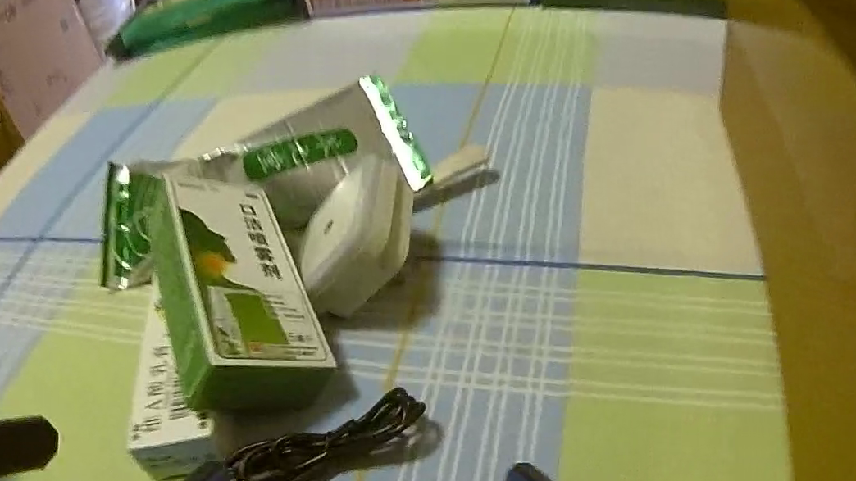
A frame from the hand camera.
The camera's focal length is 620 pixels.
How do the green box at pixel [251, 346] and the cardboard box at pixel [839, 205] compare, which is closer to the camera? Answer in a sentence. It's the cardboard box.
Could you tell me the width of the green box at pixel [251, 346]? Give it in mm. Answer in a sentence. That'd be about 62mm.
